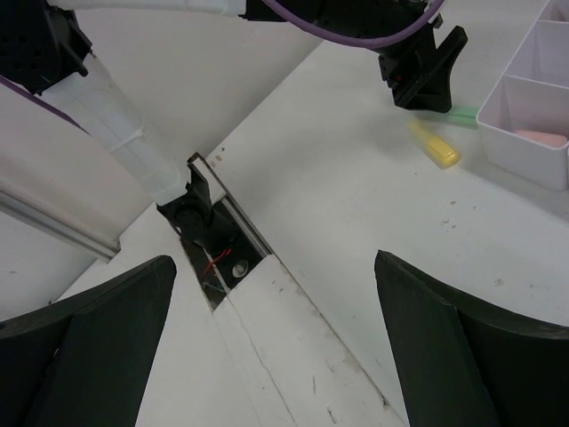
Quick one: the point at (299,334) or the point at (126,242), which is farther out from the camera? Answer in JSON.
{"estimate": "point at (126,242)"}
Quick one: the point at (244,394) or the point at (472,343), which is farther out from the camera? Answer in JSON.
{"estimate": "point at (244,394)"}
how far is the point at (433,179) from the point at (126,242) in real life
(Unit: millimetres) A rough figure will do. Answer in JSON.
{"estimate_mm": 675}
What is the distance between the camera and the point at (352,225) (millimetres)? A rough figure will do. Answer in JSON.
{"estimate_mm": 477}
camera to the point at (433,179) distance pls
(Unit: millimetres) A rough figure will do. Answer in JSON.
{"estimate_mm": 444}
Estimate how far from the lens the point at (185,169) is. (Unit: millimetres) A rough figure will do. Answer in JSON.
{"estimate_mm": 494}
